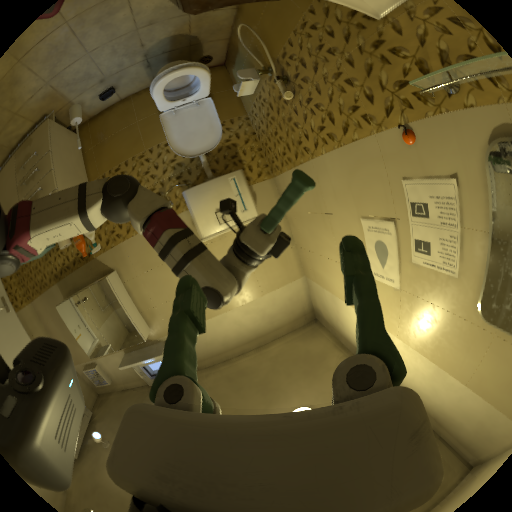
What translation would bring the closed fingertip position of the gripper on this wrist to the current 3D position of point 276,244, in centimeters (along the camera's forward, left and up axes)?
(16.8, -2.4, 3.0)

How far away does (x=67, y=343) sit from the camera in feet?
3.83

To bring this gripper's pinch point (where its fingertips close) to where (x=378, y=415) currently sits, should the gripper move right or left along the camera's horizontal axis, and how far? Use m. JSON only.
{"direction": "right", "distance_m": 0.017}

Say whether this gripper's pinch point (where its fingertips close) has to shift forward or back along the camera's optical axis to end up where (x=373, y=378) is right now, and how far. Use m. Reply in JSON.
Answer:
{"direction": "back", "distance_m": 0.094}

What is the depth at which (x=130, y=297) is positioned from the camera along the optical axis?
1.28 m

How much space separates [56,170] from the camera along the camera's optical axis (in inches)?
24.92

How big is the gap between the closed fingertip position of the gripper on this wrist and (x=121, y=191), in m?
0.27

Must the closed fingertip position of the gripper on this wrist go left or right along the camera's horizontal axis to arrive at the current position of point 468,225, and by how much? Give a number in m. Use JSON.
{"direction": "right", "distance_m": 0.503}

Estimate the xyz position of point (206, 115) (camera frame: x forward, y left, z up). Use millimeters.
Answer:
(1039, 331, 940)

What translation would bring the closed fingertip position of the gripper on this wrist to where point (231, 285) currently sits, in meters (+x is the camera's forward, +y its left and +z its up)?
(0.167, 0.047, -0.034)

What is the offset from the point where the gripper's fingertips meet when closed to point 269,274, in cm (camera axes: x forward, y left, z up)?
(137.5, -9.7, -13.2)

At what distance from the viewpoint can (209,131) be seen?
1093 millimetres

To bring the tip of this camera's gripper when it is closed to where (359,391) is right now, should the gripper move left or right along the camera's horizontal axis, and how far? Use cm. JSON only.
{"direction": "right", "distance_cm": 2.1}

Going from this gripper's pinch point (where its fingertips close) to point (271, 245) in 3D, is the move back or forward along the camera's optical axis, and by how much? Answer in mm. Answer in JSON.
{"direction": "forward", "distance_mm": 143}

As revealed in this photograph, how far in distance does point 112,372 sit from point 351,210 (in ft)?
7.85

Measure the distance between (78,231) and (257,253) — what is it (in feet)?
1.02

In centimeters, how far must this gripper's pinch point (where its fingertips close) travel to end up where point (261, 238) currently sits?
14.5

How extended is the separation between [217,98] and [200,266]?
1480 millimetres

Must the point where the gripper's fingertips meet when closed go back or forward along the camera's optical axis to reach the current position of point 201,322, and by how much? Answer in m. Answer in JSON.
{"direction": "back", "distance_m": 0.024}

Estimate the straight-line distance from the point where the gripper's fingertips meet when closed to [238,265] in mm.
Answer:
188
